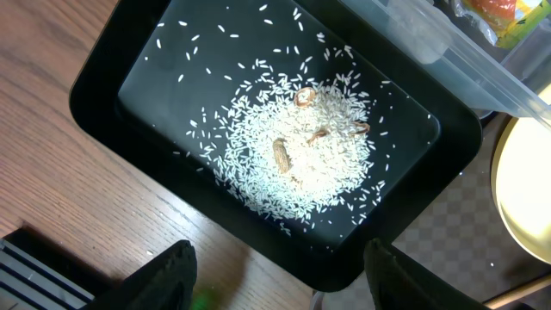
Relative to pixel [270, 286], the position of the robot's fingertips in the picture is higher.
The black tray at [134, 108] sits 21.2 centimeters from the gripper's fingertips.
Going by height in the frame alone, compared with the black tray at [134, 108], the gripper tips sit lower.
